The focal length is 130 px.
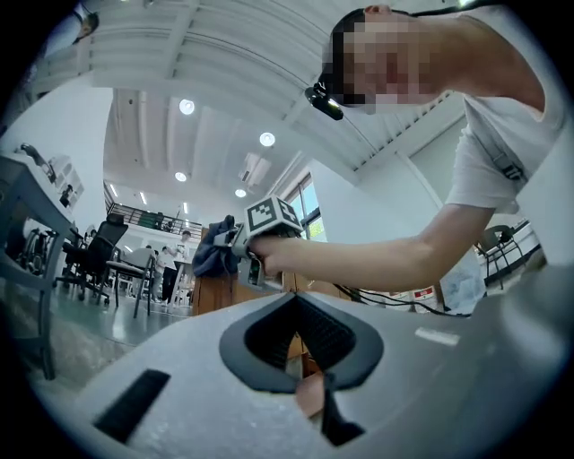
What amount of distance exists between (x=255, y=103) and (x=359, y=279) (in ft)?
8.00

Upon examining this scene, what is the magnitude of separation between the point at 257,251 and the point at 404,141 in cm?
335.5

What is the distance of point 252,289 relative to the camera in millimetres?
218

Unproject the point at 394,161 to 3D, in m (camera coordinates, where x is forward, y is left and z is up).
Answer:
(2.156, -2.088, 1.313)

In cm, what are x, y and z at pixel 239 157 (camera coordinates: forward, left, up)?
(553.7, 230.6, 318.4)

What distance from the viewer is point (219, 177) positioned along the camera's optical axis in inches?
253.37

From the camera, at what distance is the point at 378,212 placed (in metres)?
2.34

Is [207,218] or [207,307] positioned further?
[207,218]

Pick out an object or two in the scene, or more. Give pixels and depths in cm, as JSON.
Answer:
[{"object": "cabinet", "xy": [211, 294], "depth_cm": 27.4}, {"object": "cloth", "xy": [213, 255], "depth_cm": 27.3}]

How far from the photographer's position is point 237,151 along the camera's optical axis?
5307mm

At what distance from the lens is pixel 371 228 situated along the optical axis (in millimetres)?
2425

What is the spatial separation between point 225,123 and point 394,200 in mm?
6069

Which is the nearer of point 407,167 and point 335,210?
point 407,167

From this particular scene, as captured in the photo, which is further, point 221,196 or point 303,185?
point 221,196

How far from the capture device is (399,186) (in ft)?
6.69

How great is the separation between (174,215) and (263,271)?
786.7cm

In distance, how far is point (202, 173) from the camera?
6.08m

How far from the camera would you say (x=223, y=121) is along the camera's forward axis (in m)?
4.14
